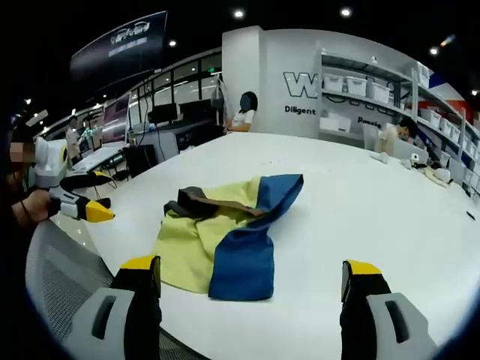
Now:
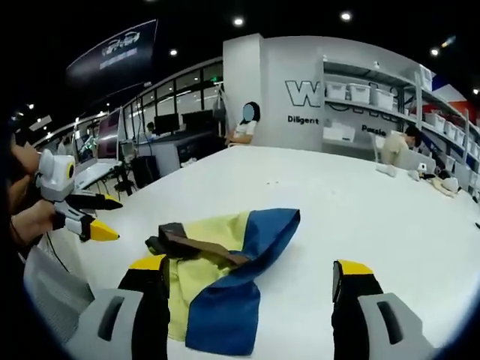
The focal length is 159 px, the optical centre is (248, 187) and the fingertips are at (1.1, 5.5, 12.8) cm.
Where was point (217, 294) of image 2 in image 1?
[239, 239]
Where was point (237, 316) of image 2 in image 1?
[256, 260]
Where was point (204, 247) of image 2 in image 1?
[223, 204]
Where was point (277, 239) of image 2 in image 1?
[286, 197]
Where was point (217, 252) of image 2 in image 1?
[235, 207]
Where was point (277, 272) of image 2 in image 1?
[286, 227]
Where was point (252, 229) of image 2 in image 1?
[264, 189]
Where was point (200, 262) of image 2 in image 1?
[219, 219]
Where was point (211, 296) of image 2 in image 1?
[234, 240]
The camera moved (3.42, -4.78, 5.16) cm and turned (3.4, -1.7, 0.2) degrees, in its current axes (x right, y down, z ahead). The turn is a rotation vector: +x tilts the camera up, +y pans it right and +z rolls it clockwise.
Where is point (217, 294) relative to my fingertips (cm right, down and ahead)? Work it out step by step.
Match in image 1: (239, 239)
Lens distortion: too large to triangulate
Estimated depth ≈ 16.4 cm
Right of the camera ≈ -3.9 cm
Down from the camera ≈ 13.4 cm
From the fingertips = (right, down, depth) − fingertips = (-3.9, 13.4, 16.4) − (1.1, 5.5, 12.8) = (-5.0, 7.9, 3.6) cm
Would the fingertips close on that exact spot? no
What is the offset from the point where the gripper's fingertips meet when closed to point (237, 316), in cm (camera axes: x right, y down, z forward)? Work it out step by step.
Match in image 1: (256, 260)
Lens distortion: too large to triangulate
Estimated depth ≈ 15.8 cm
Right of the camera ≈ -1.4 cm
Down from the camera ≈ 16.9 cm
From the fingertips = (right, down, depth) − fingertips = (-1.4, 16.9, 15.8) − (1.1, 5.5, 12.8) = (-2.5, 11.4, 3.0) cm
Would the fingertips close on that exact spot? no
